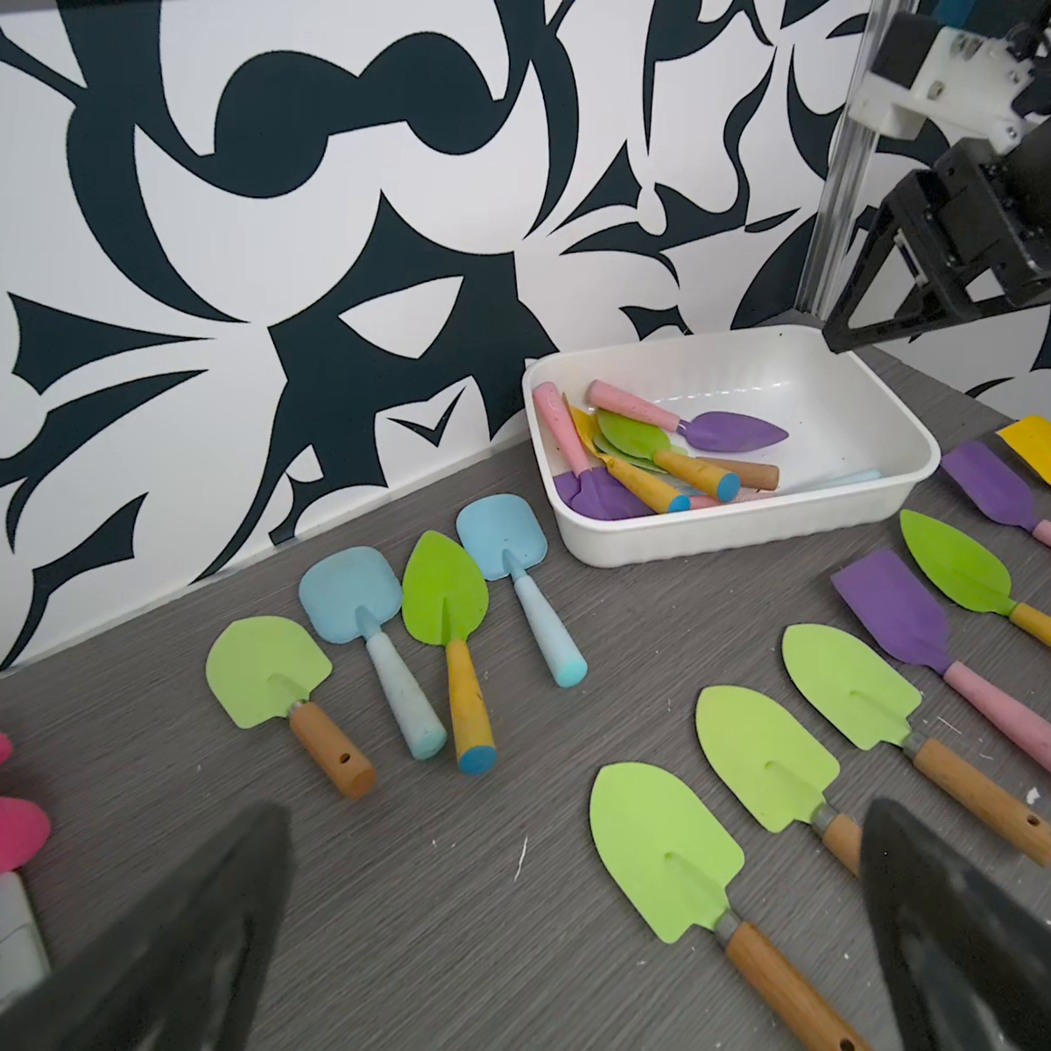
### If the photo were mistakenly rotated 180 degrees and then flipped left-to-right, which side of centre would the white rectangular plastic storage box at (x=769, y=374) be on, right or left?
Right.

### To get the white rectangular plastic storage box at (x=769, y=374) more centred, should the arm rotate the camera a bit left?
No.

